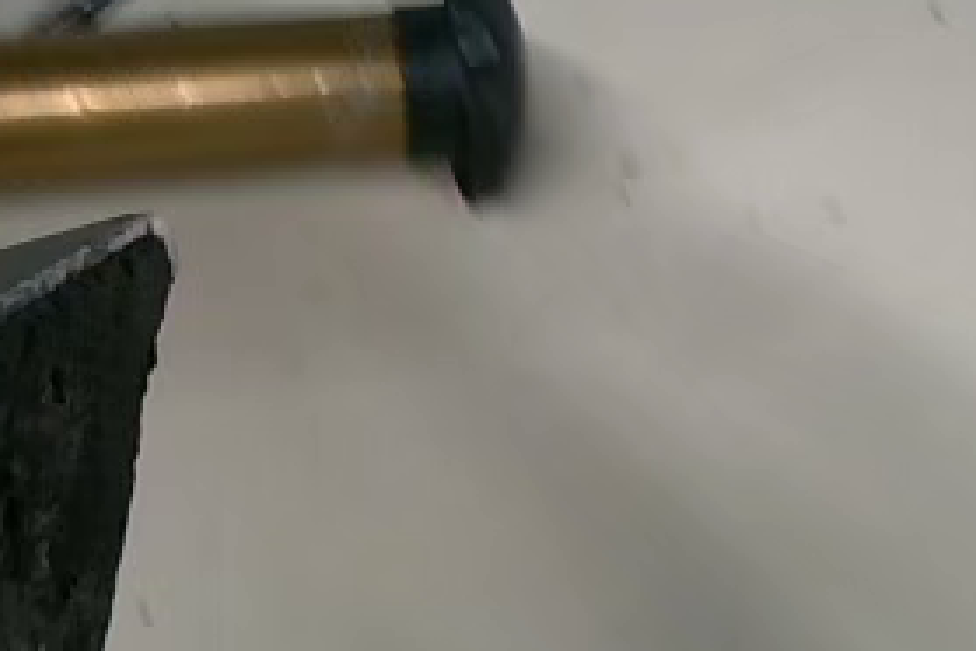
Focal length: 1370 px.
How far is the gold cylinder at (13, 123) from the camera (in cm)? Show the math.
Actual size ≈ 2.5 cm
Endpoints: (8, 42), (17, 185)
Apparent size = √((17 - 8)² + (185 - 42)²) = 143 px
Depth = focal length · actual size / apparent size = 1370 · 2.5 / 143 = 24.0 cm
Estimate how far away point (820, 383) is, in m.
0.219
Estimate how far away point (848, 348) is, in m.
0.225
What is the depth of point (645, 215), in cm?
25.1
